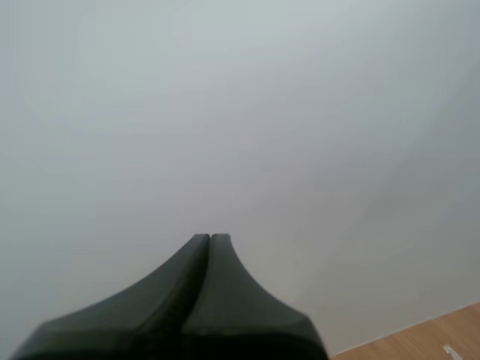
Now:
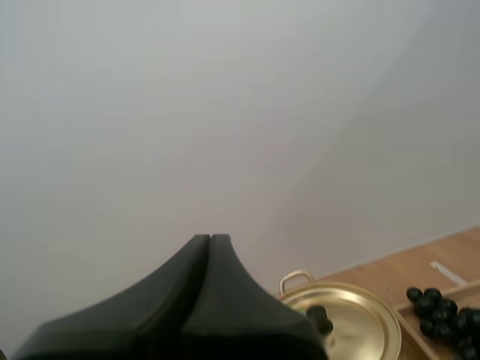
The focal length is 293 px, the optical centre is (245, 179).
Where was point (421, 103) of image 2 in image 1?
[431, 190]
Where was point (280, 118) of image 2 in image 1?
[296, 212]
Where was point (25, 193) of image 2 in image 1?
[38, 297]
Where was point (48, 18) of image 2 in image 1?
[63, 131]
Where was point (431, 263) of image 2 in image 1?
[444, 347]
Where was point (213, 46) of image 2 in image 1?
[230, 148]
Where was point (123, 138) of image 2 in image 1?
[139, 239]
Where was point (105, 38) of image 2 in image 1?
[121, 147]
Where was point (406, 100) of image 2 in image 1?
[417, 188]
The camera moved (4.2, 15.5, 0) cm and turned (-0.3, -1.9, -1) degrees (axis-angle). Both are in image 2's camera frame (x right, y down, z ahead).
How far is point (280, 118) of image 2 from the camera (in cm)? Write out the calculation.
Same point in image 1: (296, 212)
Lens distortion: small
Corrected for the turn = (296, 212) rotated by (0.3, 1.9, 1) degrees = (305, 212)
Disparity in y = 212 − 118 = 94 px
Pixels from centre = 212 − 179 = 33 px
Depth = (focal length × move down − pixels from centre × move ahead) ÷ disparity = (293 × 15.5 − 33 × 0) ÷ 94 = (4541.5 − 0) ÷ 94 = 4541.5 ÷ 94 = 48.3 cm
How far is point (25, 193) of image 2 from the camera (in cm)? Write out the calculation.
Same point in image 1: (38, 297)
Lens distortion: small
Corrected for the turn = (38, 297) rotated by (0.3, 1.9, 1) degrees = (51, 289)
Disparity in y = 289 − 193 = 96 px
Pixels from centre = 289 − 179 = 110 px
Depth = (focal length × move down − pixels from centre × move ahead) ÷ disparity = (293 × 15.5 − 110 × 0) ÷ 96 = (4541.5 − 0) ÷ 96 = 4541.5 ÷ 96 = 47.3 cm
